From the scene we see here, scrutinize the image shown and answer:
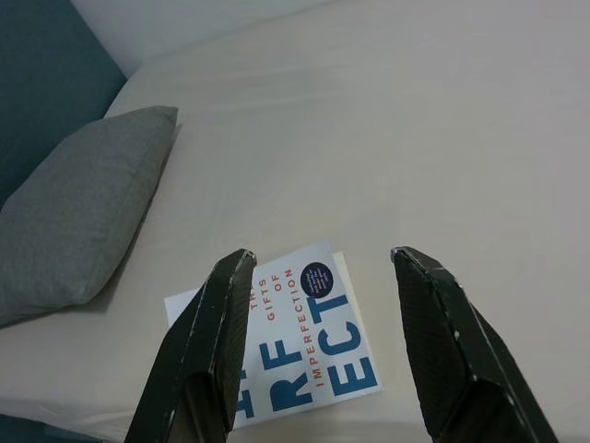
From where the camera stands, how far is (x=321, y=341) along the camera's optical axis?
0.35 metres

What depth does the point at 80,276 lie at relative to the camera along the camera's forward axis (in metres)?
0.46

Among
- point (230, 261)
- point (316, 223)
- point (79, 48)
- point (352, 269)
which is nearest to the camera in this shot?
point (230, 261)

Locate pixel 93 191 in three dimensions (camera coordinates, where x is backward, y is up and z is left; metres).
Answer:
(-0.536, 0.044, 0.292)

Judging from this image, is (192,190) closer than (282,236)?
No

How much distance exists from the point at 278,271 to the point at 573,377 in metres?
0.27

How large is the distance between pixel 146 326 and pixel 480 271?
1.304 feet

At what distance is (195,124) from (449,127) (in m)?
0.45

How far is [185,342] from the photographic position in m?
0.07

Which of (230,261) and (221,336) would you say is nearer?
(221,336)

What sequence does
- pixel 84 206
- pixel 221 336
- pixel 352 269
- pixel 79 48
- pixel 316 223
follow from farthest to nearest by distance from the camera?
1. pixel 79 48
2. pixel 84 206
3. pixel 316 223
4. pixel 352 269
5. pixel 221 336

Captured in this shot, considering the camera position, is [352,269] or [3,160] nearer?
[352,269]

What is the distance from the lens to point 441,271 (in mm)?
87

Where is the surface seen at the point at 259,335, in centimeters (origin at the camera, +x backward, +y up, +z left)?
(-37.1, -11.4, 3.6)

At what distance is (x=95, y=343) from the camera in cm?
49.5

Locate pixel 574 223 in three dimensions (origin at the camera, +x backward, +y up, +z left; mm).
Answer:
(-371, -2, -282)

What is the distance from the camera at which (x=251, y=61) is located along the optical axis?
78.1 cm

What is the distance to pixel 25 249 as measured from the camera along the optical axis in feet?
1.63

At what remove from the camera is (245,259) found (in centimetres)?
10.3

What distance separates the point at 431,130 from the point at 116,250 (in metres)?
0.47

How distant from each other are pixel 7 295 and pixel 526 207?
0.65 metres

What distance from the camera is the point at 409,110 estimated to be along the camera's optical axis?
542mm

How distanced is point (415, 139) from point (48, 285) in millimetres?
511
